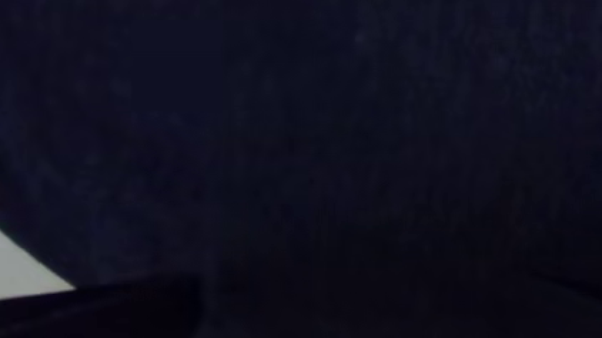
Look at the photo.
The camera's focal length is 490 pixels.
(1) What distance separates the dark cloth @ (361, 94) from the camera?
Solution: 11.5 cm
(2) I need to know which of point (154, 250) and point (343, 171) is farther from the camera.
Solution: Point (154, 250)
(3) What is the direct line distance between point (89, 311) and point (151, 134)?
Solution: 8.5 cm
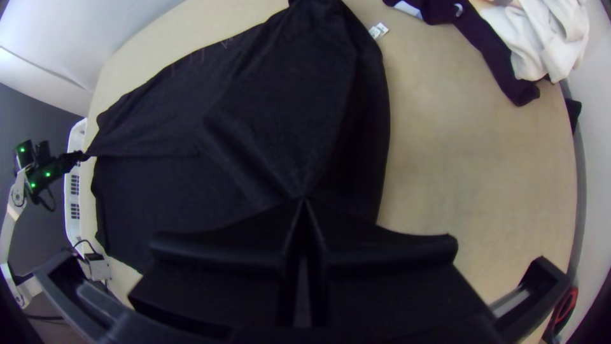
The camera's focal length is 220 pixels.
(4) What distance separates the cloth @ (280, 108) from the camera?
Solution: 22.1 cm
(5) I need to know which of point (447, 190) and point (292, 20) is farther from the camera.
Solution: Point (292, 20)
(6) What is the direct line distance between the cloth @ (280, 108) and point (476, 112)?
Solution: 21.2 cm
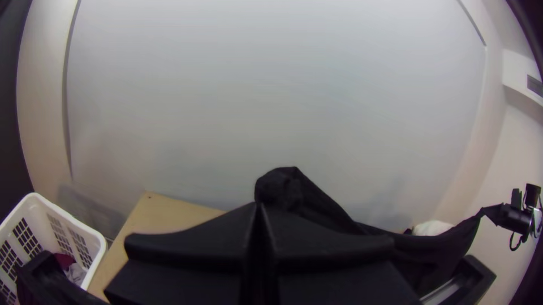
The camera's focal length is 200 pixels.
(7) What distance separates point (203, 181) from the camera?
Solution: 56.4 cm
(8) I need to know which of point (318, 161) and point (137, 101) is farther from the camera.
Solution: Point (318, 161)
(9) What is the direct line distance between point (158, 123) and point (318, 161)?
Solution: 47.3 cm
